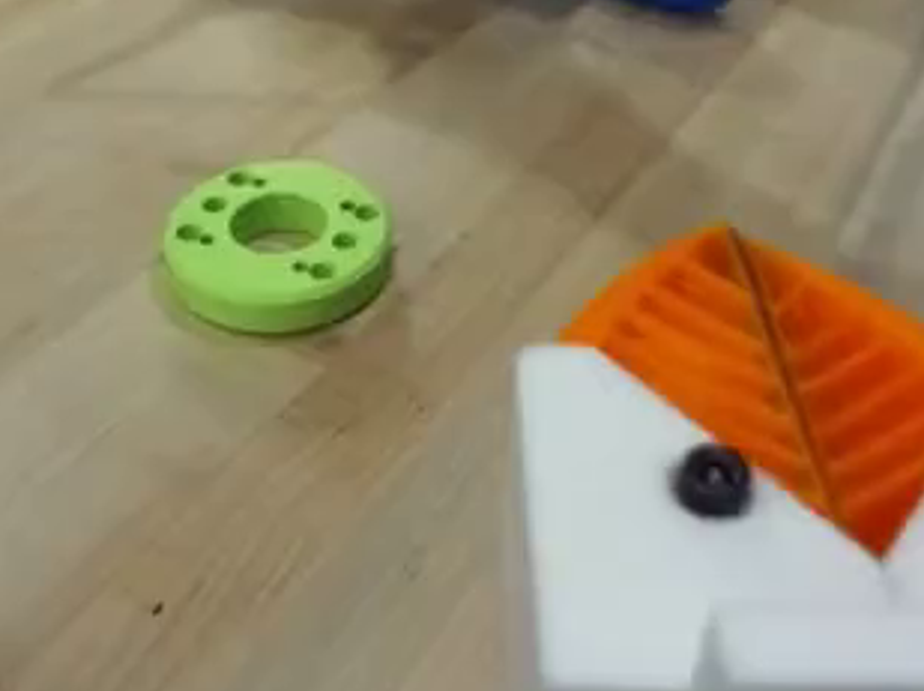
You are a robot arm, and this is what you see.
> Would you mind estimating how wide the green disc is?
Approx. 8.8 centimetres.
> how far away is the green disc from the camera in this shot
Approx. 45.3 centimetres.
